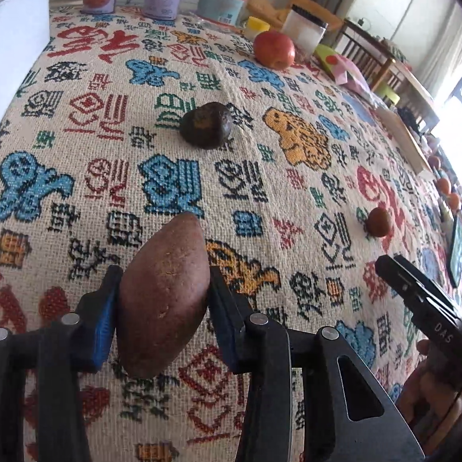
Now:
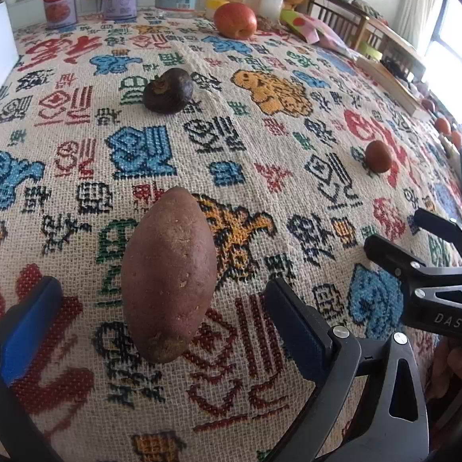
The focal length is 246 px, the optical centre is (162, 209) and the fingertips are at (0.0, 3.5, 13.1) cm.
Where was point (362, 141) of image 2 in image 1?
[367, 202]
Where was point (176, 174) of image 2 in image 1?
[204, 218]
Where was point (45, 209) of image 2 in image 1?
[73, 232]
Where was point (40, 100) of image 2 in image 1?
[71, 100]
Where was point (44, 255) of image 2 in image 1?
[70, 280]
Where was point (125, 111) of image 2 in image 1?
[160, 135]
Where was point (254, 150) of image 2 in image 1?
[274, 203]
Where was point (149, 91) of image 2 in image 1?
[189, 121]
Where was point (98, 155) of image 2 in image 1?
[130, 182]
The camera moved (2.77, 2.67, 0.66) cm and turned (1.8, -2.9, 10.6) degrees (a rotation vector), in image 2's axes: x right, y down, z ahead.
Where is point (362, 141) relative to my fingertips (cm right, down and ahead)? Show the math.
Match in image 1: (367, 202)
Lens distortion: too large to triangulate
Depth by eye ≈ 19.3 cm
Right of the camera ≈ 21.6 cm
Down from the camera ≈ -7.3 cm
Offset = (right, down, depth) − fingertips = (21.6, -7.3, 19.3) − (0.0, 3.5, 13.1) = (21.6, -10.8, 6.2) cm
Between the fingers? no
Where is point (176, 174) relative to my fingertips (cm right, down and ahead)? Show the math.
Match in image 1: (204, 218)
Lens distortion: small
Corrected for the turn = (204, 218) rotated by (-1.8, 2.9, -10.6) degrees = (219, 217)
Disparity in x = 219 − 176 = 43 px
Pixels from centre = 219 − 162 = 57 px
Depth = (focal length × move right − pixels from centre × move ahead) / disparity = (246 × 2.77 − 57 × 0.66) / 43 = (681.42 − 37.62) / 43 = 643.8 / 43 = 15.0 cm
Right of the camera = (x − centre x) × depth / focal length = (176 − 162) × 15.0 / 246 = 0.9 cm
Down from the camera = (y − centre y) × depth / focal length = (174 − 209) × 15.0 / 246 = -2.1 cm
Offset = (right, down, depth) − fingertips = (0.9, -2.1, 15.0) − (0.0, 3.5, 13.1) = (0.9, -5.6, 1.9) cm
Between the fingers? no
